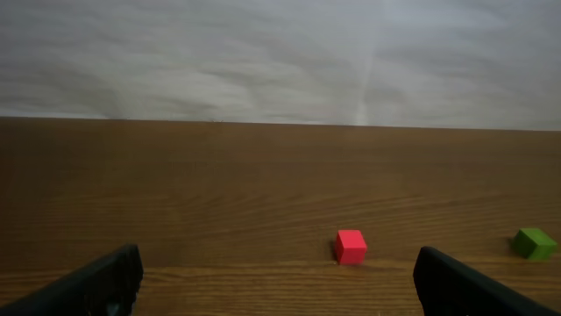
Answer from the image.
Sweeping the red cube at pixel (x=349, y=242) farther from the green cube at pixel (x=535, y=246): fingers go on which side of the red cube at pixel (x=349, y=242), left or right, in the camera view?
1) right
2) left
1
Would a person facing the camera need to reach to their left to get the green cube at pixel (x=535, y=246)?
1) yes
2) no
1
